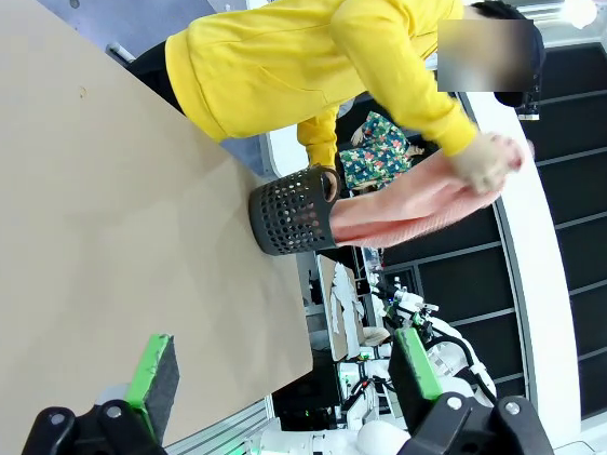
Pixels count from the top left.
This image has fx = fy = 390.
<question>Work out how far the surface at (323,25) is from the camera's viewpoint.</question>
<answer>73.9cm</answer>
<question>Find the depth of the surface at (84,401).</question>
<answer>36.0cm</answer>
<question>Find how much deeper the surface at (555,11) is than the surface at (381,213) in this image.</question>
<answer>243.6cm</answer>
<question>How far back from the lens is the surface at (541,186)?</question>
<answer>358.0cm</answer>
